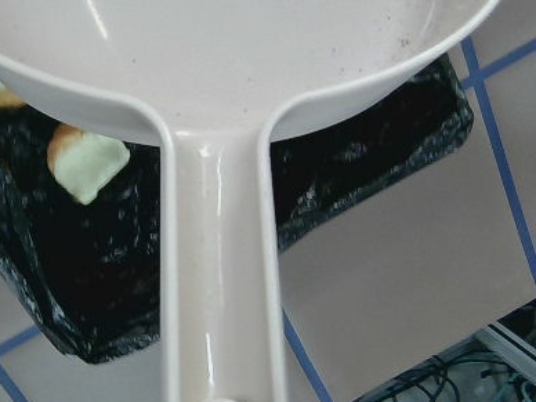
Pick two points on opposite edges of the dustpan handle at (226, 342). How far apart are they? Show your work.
Actual size: about 2.8 cm
Opposite edges: (163, 344), (283, 341)
Apparent size = sqrt((283 - 163)^2 + (344 - 341)^2) = 120 px
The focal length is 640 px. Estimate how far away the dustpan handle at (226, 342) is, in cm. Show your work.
Depth = focal length * actual size / apparent size = 640 * 2.8 / 120 = 14.9 cm
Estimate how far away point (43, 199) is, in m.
0.426
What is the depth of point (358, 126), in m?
0.444
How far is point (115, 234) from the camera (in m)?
0.442
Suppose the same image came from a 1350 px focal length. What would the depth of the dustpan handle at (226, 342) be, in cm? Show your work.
Depth = focal length * actual size / apparent size = 1350 * 2.8 / 120 = 31.5 cm
